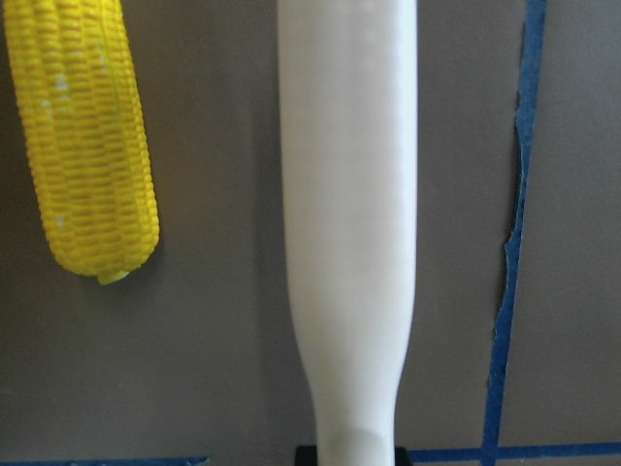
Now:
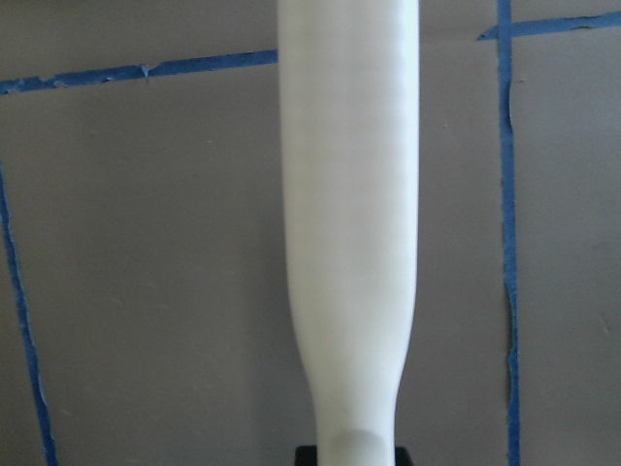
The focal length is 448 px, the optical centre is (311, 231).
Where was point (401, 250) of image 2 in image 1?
moved
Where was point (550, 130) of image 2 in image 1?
out of view
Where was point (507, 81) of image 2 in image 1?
out of view
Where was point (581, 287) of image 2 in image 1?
out of view
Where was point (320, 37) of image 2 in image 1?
moved
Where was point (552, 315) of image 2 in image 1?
[581, 183]
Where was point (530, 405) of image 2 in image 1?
[527, 316]
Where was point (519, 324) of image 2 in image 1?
[529, 195]
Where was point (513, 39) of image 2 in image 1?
out of view
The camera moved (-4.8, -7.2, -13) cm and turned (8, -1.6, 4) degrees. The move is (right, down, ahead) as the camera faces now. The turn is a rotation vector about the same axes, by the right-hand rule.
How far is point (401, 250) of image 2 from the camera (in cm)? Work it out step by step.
Same point in image 1: it moved, so can't triangulate
Depth by eye ~ 11.2 cm
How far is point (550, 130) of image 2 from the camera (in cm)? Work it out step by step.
Same point in image 1: out of view, so can't triangulate
Depth by eye ~ 34.6 cm
